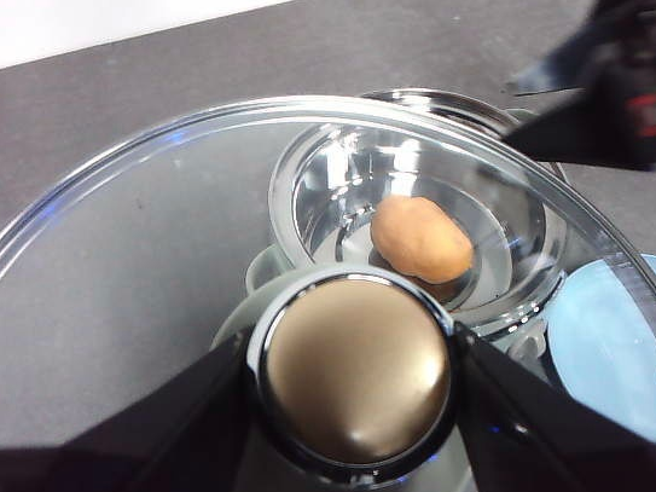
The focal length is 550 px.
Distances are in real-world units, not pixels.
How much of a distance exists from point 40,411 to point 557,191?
1.516 feet

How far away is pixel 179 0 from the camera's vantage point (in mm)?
760

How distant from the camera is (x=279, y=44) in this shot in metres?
0.757

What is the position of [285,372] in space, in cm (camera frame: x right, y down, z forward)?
(-0.8, 2.4, 10.6)

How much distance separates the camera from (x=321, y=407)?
10.3 centimetres

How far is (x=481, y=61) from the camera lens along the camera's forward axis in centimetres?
72.7

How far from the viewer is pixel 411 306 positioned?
0.113m

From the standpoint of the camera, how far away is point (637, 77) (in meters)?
0.265

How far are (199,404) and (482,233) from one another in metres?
0.407

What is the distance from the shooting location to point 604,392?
1.531 feet

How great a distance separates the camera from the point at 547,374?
0.481m

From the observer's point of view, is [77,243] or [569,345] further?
[77,243]

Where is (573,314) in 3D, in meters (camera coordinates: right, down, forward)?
(0.229, 0.064, 0.507)

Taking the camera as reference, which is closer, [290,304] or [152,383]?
[290,304]

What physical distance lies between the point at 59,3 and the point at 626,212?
720 millimetres

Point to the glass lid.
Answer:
[140,243]

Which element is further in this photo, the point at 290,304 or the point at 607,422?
the point at 290,304
